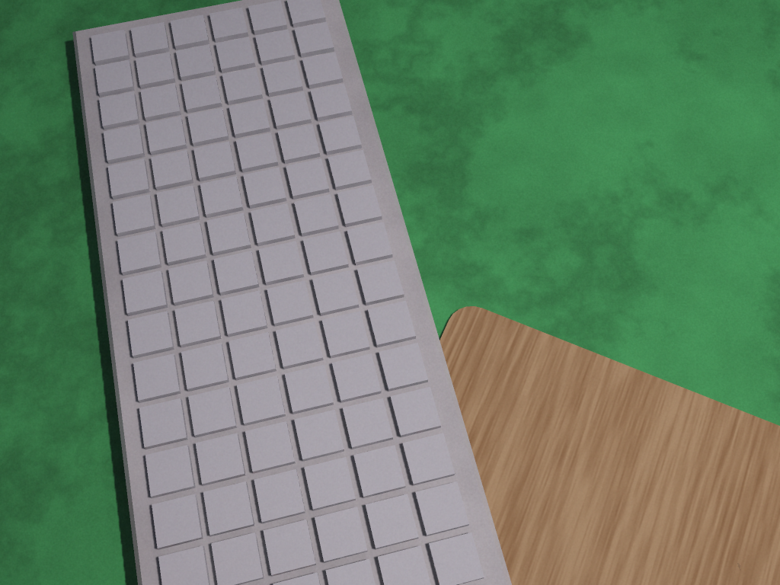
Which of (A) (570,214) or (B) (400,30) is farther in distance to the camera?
(B) (400,30)

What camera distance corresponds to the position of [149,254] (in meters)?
0.356

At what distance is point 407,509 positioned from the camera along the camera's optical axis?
0.311 metres

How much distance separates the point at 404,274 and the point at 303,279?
0.139ft

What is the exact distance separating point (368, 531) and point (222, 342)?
95mm

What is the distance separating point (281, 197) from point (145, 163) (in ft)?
0.210

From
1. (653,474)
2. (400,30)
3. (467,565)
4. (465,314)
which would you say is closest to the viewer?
(467,565)

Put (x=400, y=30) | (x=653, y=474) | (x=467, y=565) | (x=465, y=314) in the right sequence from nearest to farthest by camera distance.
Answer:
(x=467, y=565)
(x=653, y=474)
(x=465, y=314)
(x=400, y=30)

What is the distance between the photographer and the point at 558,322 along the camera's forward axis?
363mm

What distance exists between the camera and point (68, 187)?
392 mm

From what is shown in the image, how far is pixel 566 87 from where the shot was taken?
0.416 meters

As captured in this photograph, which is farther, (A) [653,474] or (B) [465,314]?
(B) [465,314]

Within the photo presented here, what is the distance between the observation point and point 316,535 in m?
0.310

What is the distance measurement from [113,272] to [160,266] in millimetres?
19

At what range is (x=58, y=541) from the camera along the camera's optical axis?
0.325 metres

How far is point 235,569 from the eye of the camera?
30.3 cm

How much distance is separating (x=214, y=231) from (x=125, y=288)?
0.043 meters

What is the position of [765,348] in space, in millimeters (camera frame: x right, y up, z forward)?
(158, -24, 358)

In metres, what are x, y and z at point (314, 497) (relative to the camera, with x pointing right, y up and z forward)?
(-0.028, -0.076, 0.313)

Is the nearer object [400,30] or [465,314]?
[465,314]

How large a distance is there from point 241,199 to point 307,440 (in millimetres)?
113

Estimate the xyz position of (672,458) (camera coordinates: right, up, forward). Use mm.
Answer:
(112, -66, 336)

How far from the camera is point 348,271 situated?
35.3 centimetres
